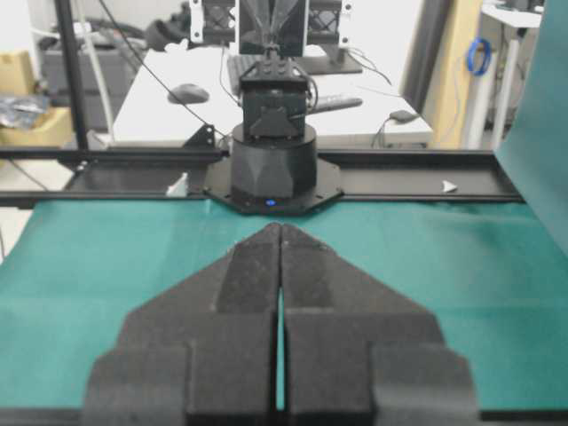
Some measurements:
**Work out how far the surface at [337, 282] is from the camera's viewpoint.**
It's about 0.109m away.

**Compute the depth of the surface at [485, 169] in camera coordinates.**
Depth: 0.939m.

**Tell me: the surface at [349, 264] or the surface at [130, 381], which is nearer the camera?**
The surface at [130, 381], I think.

